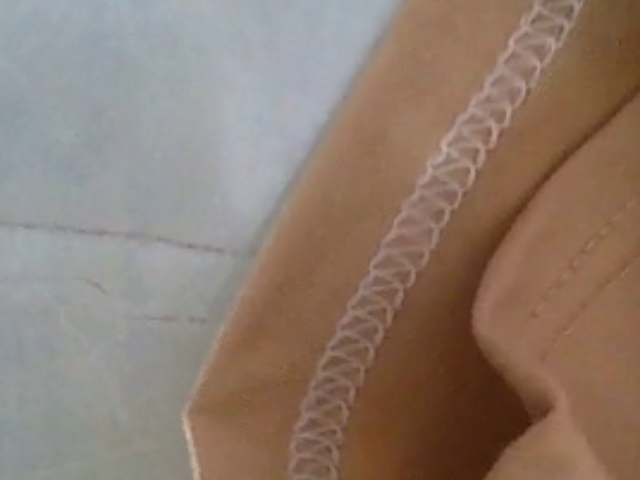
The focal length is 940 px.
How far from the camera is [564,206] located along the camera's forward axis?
11.5 cm

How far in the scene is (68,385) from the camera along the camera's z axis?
0.106m

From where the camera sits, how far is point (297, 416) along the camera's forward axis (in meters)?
0.109

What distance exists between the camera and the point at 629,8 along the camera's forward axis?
0.116m

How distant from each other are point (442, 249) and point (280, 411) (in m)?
0.027

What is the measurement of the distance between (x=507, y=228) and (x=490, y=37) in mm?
22

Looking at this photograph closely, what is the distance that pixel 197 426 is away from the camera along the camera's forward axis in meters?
0.106

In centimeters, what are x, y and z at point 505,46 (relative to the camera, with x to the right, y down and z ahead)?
(2.2, -2.3, 11.3)

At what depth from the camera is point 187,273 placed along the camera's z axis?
0.108 meters

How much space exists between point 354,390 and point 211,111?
0.116ft

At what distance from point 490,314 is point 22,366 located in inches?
2.12

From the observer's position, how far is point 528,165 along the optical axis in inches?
4.52

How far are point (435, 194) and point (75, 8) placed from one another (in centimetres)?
4.4

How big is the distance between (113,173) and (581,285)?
2.26 inches

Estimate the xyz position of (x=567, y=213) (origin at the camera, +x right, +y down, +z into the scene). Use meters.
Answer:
(0.031, -0.003, 0.115)

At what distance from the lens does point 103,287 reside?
10.6cm

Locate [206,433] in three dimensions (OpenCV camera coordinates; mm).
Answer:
(-13, 22, 106)

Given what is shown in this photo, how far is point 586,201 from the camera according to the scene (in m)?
0.116
